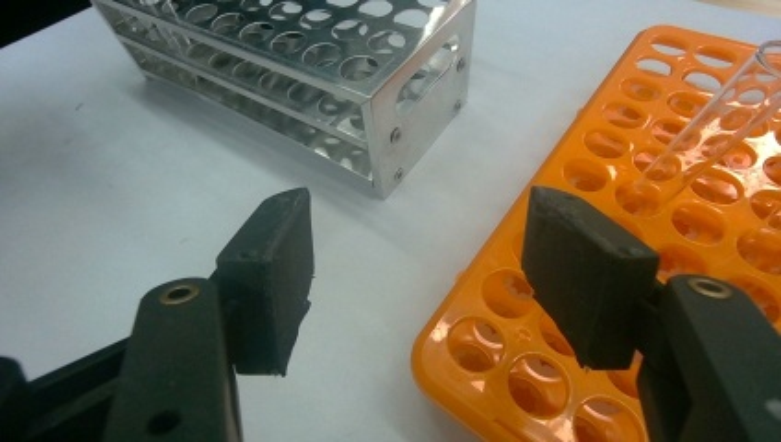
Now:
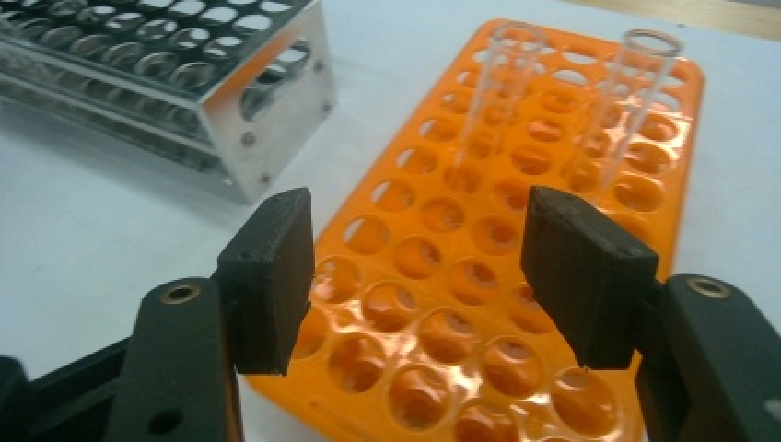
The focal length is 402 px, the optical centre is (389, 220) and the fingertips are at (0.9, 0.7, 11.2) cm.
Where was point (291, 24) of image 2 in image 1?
[450, 22]
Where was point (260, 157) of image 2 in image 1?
[400, 153]
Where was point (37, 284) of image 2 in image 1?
[185, 256]
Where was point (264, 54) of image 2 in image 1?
[424, 51]
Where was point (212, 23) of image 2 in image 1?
[369, 16]
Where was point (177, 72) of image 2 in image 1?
[341, 64]
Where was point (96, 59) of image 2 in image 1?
[262, 47]
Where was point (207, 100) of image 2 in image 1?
[373, 95]
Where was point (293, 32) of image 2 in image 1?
[450, 29]
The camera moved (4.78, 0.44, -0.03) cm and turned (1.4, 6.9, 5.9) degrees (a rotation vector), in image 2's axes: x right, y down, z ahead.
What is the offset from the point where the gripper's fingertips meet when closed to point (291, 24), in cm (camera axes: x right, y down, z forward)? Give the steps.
Same point in image 1: (450, 22)
Lens distortion: small
Without the rotation = (450, 22) rotated by (-1.4, -6.9, -5.9) degrees = (381, 33)
Shift in x = 381 - 291 = 90 px
Pixels from centre = 381 - 389 = -8 px
Depth = (focal length * move right - pixels from centre * move ahead) / shift = (402 * 4.78 - (-8) * (-0.03)) / 90 = (1921.56 - 0.24) / 90 = 1921.32 / 90 = 21.3 cm
Right of the camera = (x - centre x) * depth / focal length = (291 - 389) * 21.3 / 402 = -5.2 cm
Down from the camera = (y - centre y) * depth / focal length = (24 - 220) * 21.3 / 402 = -10.4 cm
From the fingertips = (right, down, depth) - fingertips = (-5.2, -10.4, 21.3) - (0.9, 0.7, 11.2) = (-6.1, -11.1, 10.1) cm
Is that point where the fingertips would close? no
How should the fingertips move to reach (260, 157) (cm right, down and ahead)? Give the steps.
Same point in image 1: (400, 153)
Lens distortion: small
Without the rotation = (400, 153) rotated by (-1.4, -6.9, -5.9) degrees = (345, 164)
Shift in x = 345 - 260 = 85 px
Pixels from centre = 345 - 389 = -44 px
Depth = (focal length * move right - pixels from centre * move ahead) / shift = (402 * 4.78 - (-44) * (-0.03)) / 85 = (1921.56 - 1.32) / 85 = 1920.24 / 85 = 22.6 cm
Right of the camera = (x - centre x) * depth / focal length = (260 - 389) * 22.6 / 402 = -7.3 cm
Down from the camera = (y - centre y) * depth / focal length = (157 - 220) * 22.6 / 402 = -3.5 cm
From the fingertips = (right, down, depth) - fingertips = (-7.3, -3.5, 22.6) - (0.9, 0.7, 11.2) = (-8.2, -4.2, 11.4) cm
Is that point where the fingertips would close? no
